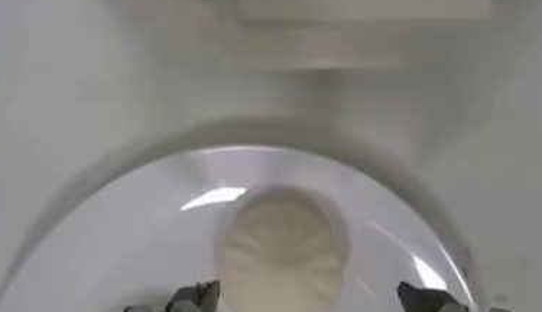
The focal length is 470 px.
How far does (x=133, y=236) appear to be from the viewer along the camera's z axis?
27.9cm

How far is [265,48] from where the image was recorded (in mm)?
324

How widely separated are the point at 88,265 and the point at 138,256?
0.090ft

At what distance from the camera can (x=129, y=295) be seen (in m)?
0.281

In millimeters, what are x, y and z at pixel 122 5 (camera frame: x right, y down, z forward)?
(-98, -99, 321)

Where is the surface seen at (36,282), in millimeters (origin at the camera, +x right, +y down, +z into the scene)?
(-130, 71, 264)

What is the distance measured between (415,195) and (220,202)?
0.132 m

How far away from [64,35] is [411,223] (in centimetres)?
25.3

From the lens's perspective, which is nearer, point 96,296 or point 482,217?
point 96,296

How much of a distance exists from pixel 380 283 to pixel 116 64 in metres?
0.221

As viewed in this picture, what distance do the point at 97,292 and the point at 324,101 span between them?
7.33 inches

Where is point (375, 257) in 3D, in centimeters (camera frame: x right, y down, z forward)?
(6.5, 6.4, 29.2)

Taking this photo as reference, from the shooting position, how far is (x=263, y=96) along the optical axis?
0.319 metres

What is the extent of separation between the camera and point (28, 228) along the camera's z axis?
0.963 feet

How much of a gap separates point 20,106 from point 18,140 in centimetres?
2.2

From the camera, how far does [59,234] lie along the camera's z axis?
0.874ft

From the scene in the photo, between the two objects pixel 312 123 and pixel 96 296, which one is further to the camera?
pixel 312 123

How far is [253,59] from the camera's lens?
32.2 cm

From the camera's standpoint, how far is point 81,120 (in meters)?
0.307

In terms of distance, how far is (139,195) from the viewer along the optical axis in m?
0.276
